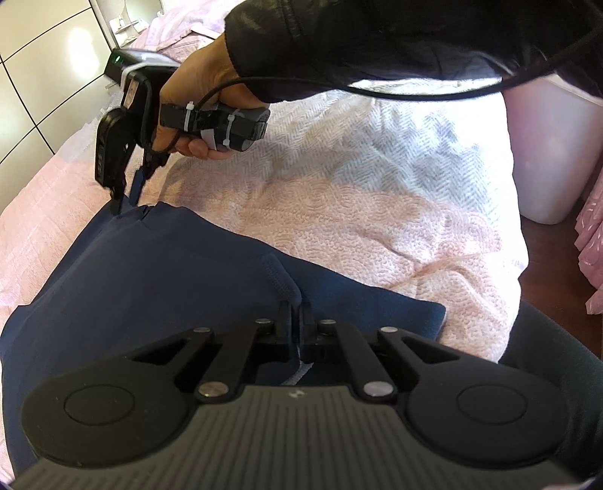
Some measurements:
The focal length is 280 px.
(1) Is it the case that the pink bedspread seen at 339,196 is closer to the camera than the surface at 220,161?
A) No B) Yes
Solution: B
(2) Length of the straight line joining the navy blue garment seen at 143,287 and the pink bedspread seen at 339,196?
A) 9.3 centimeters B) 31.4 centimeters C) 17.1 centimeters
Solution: C
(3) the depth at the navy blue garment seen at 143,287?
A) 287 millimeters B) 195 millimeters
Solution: B
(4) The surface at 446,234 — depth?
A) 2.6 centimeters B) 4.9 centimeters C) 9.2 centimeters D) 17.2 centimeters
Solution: D
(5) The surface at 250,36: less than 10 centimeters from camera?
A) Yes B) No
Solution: B
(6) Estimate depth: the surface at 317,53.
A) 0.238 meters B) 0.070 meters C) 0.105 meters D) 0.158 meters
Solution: D
